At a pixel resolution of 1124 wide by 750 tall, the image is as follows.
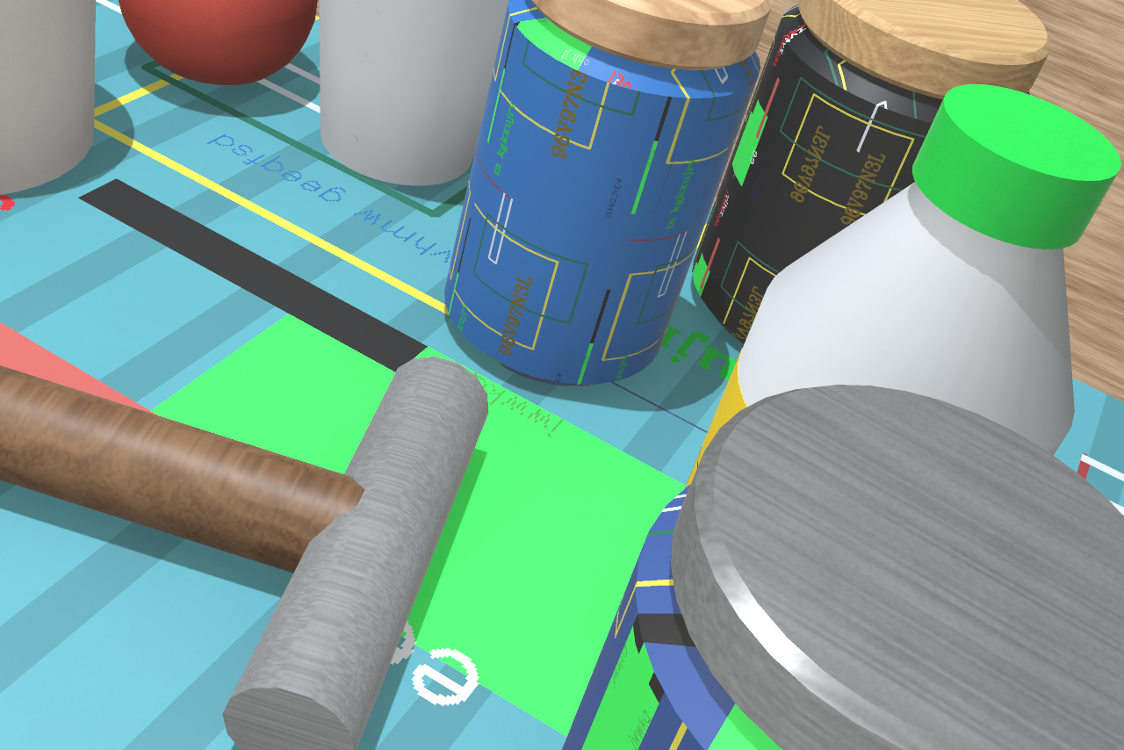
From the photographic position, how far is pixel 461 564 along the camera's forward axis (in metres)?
0.316

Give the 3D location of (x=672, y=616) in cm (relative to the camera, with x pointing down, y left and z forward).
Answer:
(3.3, -1.5, 17.5)

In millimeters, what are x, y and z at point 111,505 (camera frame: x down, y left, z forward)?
(29, 100, 289)

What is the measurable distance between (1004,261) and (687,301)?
0.218 metres

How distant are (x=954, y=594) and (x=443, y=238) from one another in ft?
0.918

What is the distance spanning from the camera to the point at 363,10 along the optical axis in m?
0.399

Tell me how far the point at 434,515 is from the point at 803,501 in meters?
0.139

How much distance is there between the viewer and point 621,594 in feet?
1.051

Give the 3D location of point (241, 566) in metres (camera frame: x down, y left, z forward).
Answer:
(0.044, 0.074, 0.299)

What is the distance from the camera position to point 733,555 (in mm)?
163

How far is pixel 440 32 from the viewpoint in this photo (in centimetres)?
39.9

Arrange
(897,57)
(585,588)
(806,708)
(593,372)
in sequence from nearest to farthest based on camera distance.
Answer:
(806,708)
(585,588)
(897,57)
(593,372)

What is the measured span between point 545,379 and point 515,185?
0.195ft

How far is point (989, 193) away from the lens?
20.5 centimetres

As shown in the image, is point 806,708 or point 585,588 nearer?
point 806,708

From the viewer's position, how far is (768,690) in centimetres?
15.6

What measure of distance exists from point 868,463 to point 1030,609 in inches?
1.16

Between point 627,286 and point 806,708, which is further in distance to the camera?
point 627,286

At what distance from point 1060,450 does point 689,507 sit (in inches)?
10.88

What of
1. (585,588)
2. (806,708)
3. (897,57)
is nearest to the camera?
(806,708)

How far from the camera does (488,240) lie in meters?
0.354

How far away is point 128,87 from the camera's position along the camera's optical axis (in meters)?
0.448

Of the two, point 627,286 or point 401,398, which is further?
point 627,286
